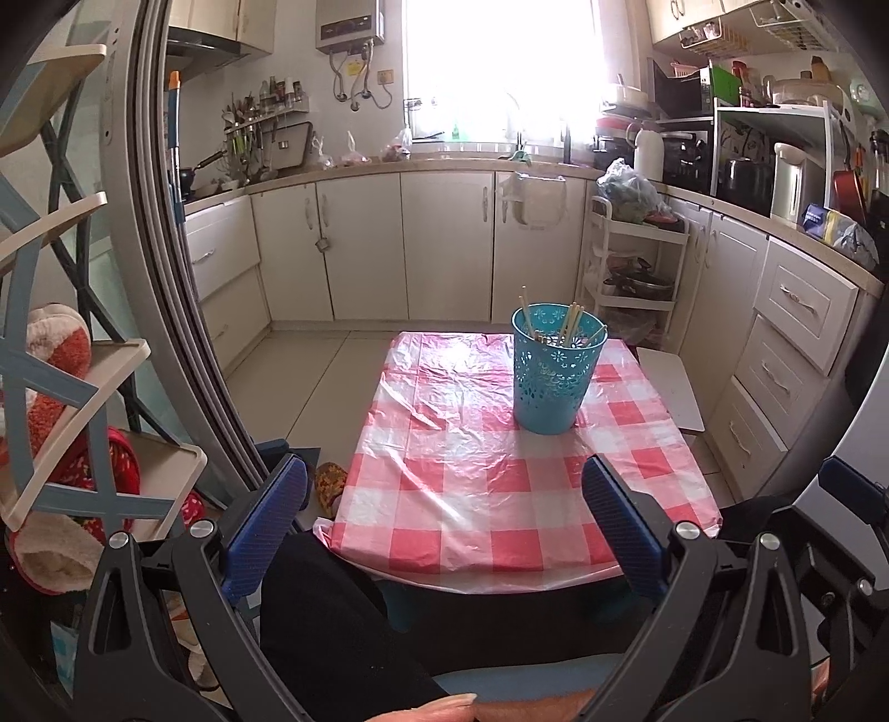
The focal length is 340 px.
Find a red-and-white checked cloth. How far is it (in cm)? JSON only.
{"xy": [473, 434], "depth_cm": 49.4}
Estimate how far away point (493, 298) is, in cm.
147.2
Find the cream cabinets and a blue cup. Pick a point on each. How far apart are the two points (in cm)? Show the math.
Cream cabinets: pixel (445, 245), depth: about 136.1 cm
Blue cup: pixel (556, 378), depth: about 42.1 cm
Gap across the image: about 51.9 cm
Depth gap = 136.1 - 42.1 = 94.0 cm
Distance = sqrt(gap across the image^2 + depth gap^2) = sqrt(51.9^2 + 94.0^2) = 107.4 cm
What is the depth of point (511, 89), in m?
1.403
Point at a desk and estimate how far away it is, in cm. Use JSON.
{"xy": [445, 500], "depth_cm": 39.5}
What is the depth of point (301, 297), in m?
1.549
